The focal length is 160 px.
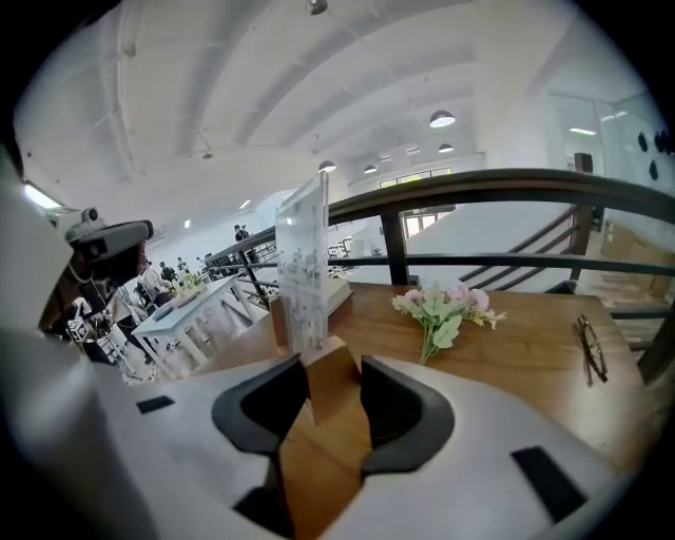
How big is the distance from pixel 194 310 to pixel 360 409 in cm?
122.4

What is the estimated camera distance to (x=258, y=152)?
371.0 centimetres

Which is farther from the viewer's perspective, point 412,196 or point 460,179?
point 412,196

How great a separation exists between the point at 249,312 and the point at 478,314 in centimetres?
171.5

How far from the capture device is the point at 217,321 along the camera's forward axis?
2.324 metres

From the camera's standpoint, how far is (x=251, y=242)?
105.3 cm

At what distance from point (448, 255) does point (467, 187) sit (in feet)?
0.657

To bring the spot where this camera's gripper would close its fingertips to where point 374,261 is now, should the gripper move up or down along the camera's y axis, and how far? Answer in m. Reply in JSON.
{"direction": "up", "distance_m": 0.108}

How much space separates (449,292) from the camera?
0.859 feet

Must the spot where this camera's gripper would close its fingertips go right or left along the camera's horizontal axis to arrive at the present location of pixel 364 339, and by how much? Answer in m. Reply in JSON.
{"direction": "right", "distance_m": 0.065}

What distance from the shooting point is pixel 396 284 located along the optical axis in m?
0.545

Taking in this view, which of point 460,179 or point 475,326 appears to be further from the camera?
point 460,179

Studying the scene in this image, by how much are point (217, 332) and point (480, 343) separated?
9.212ft

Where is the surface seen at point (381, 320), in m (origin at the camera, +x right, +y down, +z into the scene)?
(0.104, 0.106, 0.367)

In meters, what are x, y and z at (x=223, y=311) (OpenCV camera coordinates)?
(-2.191, 0.686, 2.631)

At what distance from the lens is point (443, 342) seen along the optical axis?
0.229 metres

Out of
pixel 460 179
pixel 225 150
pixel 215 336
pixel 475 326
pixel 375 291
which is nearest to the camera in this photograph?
pixel 475 326

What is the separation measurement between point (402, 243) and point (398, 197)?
139 mm

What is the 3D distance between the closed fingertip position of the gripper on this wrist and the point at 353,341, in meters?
0.248

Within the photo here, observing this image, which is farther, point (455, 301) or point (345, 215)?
point (345, 215)

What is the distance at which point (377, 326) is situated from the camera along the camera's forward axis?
0.352m

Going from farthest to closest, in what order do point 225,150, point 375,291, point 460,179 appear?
point 225,150 > point 375,291 > point 460,179

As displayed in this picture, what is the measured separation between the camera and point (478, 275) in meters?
1.450

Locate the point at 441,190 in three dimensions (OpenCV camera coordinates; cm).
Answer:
(25.9, -21.4, 32.9)

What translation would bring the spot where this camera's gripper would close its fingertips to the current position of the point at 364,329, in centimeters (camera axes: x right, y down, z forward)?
(6.9, 7.1, 24.9)

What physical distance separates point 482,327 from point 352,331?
275 millimetres

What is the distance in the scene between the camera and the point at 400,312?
0.366 m
